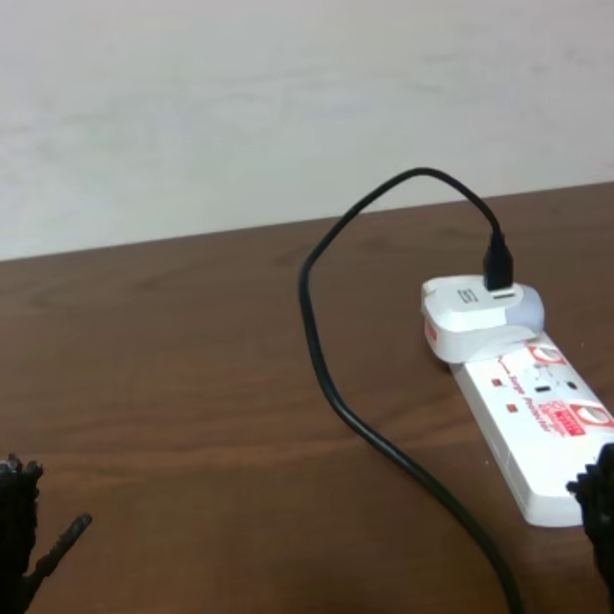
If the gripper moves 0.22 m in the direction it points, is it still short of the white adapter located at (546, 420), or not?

No

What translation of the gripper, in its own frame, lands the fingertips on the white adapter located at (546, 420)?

0.133 m to the right; 0.108 m down; 0.172 m forward

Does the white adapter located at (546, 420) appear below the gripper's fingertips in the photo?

No

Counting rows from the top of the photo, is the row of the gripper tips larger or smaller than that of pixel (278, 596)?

Smaller

